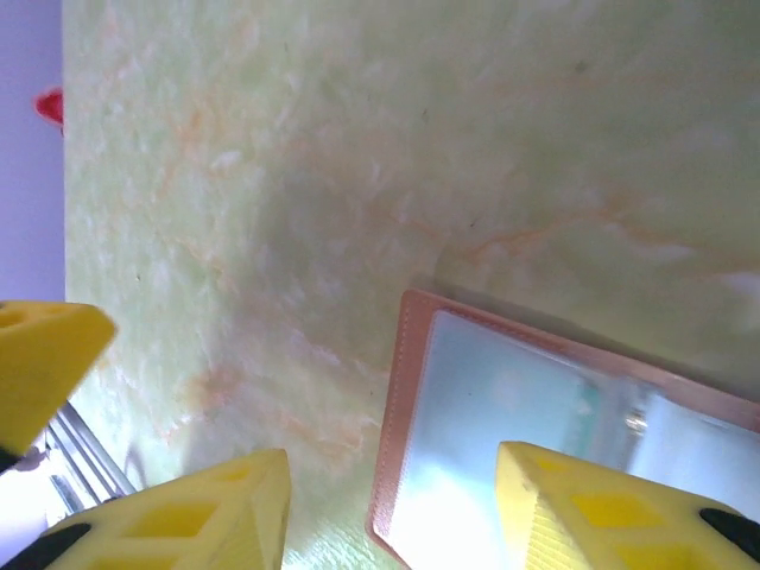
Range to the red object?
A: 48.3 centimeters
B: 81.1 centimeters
A
